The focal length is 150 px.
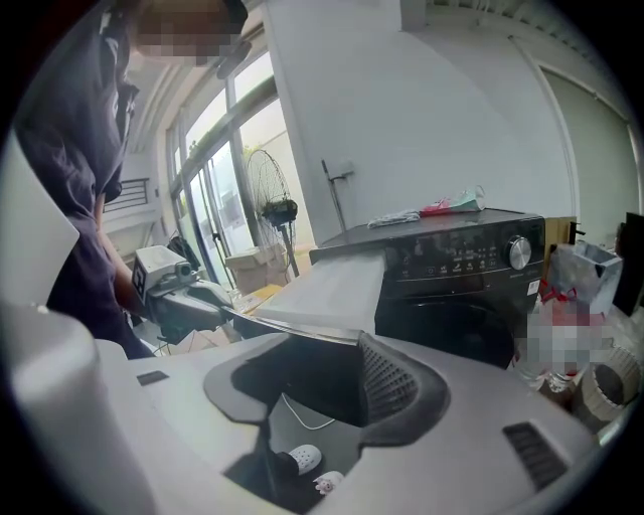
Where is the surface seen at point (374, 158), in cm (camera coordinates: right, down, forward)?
(33.1, -69.3, 90.5)

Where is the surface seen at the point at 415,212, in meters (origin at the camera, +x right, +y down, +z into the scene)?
(0.334, -0.175, 0.513)

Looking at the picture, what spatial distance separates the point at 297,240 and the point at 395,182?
108.4 centimetres

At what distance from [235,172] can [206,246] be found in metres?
1.613

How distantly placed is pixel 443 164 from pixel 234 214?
2.403 m

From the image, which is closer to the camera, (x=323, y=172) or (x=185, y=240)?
(x=323, y=172)

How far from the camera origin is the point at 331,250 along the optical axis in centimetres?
39.4

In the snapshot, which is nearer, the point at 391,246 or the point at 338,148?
the point at 391,246

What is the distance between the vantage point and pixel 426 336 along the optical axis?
294 mm

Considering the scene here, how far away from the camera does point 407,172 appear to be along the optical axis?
863 mm

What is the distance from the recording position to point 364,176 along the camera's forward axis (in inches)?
38.09

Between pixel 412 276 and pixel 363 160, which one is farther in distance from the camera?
pixel 363 160

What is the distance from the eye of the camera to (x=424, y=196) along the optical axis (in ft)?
2.860

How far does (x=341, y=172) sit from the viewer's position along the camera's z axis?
100.6 centimetres

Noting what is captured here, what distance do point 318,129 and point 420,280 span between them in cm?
126.2

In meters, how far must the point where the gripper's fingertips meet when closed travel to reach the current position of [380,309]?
0.284

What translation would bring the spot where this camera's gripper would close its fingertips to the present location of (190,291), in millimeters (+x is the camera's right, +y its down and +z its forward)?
(-216, 0, 90)

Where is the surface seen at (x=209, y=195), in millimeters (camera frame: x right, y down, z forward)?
(-1915, -1041, 2018)

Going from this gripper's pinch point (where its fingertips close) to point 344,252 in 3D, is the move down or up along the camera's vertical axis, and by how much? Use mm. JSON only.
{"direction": "up", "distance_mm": 68}

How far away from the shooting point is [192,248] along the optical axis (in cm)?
259.2

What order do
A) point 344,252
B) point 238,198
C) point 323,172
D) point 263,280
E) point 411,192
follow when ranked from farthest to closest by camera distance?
point 238,198 → point 263,280 → point 323,172 → point 411,192 → point 344,252

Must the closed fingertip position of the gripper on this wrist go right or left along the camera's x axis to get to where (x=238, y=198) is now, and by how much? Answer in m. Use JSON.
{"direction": "left", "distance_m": 1.197}

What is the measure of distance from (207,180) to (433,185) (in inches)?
118.09

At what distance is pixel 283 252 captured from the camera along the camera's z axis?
1144 millimetres

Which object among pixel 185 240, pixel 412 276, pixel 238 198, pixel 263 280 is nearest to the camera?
pixel 412 276

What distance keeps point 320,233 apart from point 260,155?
1289mm

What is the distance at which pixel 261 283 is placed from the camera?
1.356 metres
